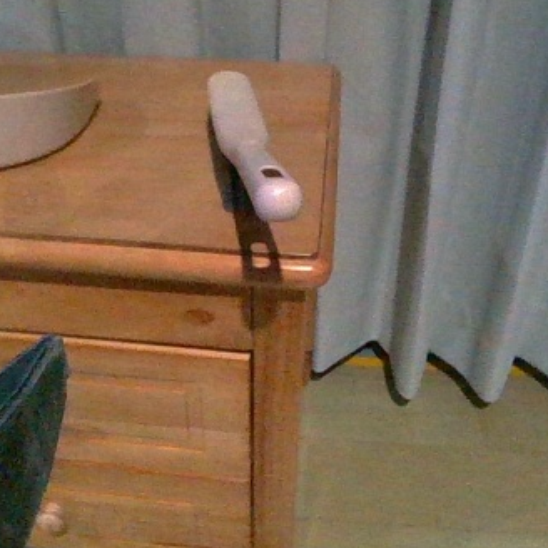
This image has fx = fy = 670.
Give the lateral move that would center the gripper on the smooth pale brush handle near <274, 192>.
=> left 0.010 metres
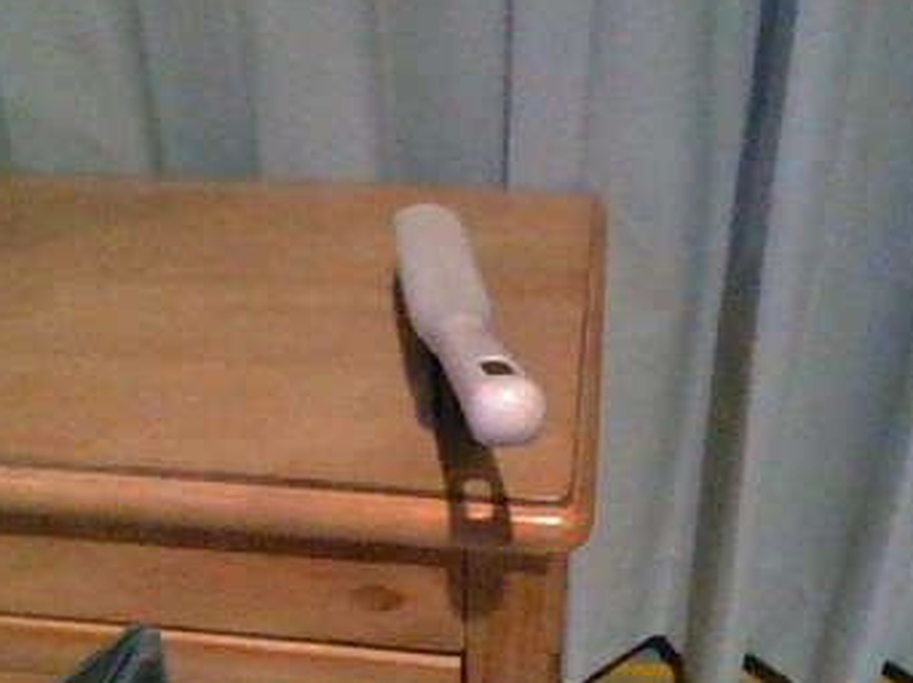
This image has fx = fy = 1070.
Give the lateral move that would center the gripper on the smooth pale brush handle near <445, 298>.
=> left 0.033 metres
